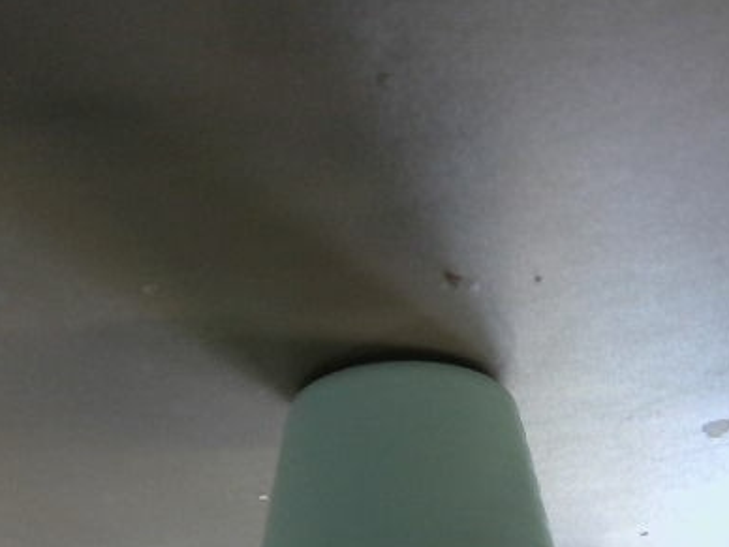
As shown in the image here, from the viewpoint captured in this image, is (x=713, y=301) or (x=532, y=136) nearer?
(x=532, y=136)

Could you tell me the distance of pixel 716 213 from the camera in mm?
150

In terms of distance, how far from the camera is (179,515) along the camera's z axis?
0.999ft

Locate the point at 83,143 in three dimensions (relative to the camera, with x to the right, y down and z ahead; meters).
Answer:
(-0.043, -0.020, 0.135)

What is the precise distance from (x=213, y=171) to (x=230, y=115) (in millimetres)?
14

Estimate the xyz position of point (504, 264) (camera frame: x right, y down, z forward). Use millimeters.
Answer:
(27, -2, 165)

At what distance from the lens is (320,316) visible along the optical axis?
183 millimetres

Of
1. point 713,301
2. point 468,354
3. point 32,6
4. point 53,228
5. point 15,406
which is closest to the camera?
point 32,6

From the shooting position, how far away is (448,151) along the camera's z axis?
5.35 inches

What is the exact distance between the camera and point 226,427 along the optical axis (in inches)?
9.23

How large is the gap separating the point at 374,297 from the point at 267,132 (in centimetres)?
5.3

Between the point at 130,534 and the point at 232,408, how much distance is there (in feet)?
0.428

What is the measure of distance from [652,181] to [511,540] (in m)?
0.077

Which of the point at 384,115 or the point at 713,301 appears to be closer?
the point at 384,115

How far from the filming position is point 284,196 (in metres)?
0.146

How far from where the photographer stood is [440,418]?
186mm

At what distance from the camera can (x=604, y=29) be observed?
0.376 feet

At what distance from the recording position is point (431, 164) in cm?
13.9

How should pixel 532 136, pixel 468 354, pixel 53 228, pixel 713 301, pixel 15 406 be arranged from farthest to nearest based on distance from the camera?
pixel 15 406
pixel 468 354
pixel 713 301
pixel 53 228
pixel 532 136

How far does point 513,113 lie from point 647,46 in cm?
2.1

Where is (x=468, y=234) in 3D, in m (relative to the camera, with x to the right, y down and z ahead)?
(0.019, -0.007, 0.156)

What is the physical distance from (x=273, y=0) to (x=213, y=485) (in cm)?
19.8

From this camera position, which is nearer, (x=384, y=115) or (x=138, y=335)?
(x=384, y=115)
